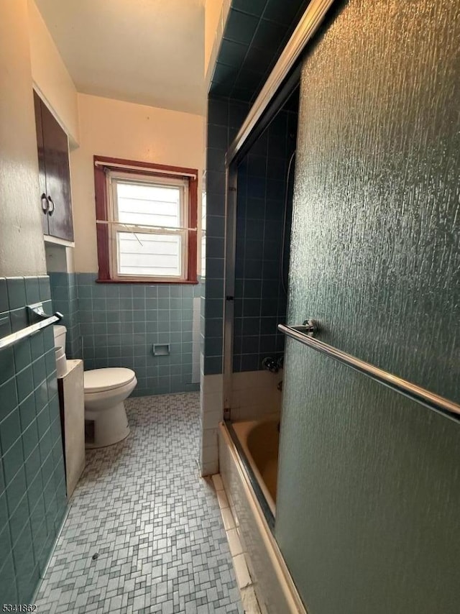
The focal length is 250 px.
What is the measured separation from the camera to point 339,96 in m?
0.51

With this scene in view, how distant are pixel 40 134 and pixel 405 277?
6.16 feet

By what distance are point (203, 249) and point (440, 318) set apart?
1.19 m

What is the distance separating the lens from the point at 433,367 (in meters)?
0.34

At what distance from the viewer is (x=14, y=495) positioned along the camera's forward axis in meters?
0.79

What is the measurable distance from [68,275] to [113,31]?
1.54 metres

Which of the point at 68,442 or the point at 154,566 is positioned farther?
the point at 68,442

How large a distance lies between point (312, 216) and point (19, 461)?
120 centimetres

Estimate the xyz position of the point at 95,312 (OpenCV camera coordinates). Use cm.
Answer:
(-118, 5, 217)

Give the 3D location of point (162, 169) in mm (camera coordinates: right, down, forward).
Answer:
(-578, -1183, 2121)

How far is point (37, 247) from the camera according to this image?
3.22 ft

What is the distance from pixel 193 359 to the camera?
2.44m

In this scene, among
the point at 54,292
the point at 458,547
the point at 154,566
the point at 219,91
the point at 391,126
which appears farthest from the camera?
the point at 54,292

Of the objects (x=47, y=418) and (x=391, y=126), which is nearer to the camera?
(x=391, y=126)

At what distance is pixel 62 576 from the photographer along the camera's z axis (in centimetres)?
99

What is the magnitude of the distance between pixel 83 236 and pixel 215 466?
6.61 feet

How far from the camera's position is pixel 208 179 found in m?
1.32

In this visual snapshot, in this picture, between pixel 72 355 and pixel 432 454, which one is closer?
pixel 432 454

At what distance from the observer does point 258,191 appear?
146 cm

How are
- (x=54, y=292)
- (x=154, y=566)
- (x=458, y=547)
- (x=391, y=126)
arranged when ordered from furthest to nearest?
1. (x=54, y=292)
2. (x=154, y=566)
3. (x=391, y=126)
4. (x=458, y=547)

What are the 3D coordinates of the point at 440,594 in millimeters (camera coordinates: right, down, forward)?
(280, 381, 328)

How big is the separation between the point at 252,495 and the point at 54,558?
2.90 feet

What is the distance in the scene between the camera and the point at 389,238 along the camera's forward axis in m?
0.40
